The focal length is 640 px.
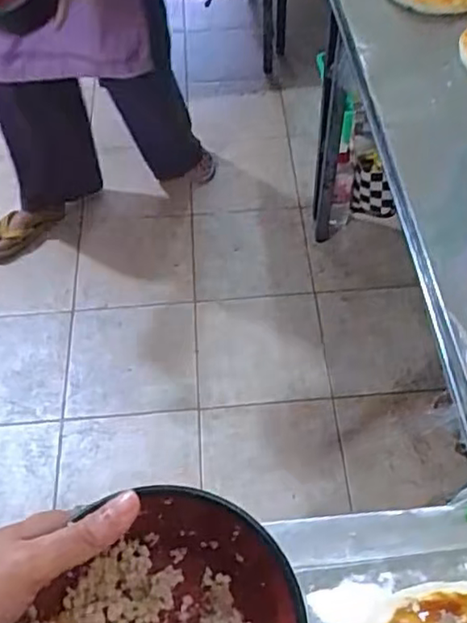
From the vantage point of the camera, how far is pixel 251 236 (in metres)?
1.68

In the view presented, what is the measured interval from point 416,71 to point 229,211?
3.005 feet

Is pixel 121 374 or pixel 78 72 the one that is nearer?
pixel 78 72

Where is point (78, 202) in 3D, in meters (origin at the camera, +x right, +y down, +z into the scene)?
(-0.395, -0.276, 1.683)

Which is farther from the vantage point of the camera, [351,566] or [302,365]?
[302,365]

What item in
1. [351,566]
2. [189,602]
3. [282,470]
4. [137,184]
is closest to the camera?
[189,602]

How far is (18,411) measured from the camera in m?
1.46

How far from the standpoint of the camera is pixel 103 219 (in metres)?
1.73

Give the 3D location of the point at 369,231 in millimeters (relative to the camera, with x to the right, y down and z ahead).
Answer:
(344, -202, 1619)

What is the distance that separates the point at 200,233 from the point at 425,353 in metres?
0.64

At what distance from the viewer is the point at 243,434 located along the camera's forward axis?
138.4 cm

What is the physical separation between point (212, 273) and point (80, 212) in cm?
38.0

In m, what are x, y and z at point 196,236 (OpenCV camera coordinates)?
(-0.093, -0.189, 1.656)

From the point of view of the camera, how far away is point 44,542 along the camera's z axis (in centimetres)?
30.4

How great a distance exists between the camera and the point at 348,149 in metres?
1.53

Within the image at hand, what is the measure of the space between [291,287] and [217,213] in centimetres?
29.0

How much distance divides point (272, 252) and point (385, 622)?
1.27 meters

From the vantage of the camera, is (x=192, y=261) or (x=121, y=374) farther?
(x=192, y=261)

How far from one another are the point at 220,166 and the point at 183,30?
60.7cm

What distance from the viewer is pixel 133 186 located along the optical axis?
1977 mm

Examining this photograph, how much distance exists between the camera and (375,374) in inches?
55.32

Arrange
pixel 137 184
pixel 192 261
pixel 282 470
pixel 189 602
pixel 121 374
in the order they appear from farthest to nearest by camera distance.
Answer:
pixel 137 184 > pixel 192 261 > pixel 121 374 > pixel 282 470 > pixel 189 602

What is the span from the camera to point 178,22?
202.4 centimetres
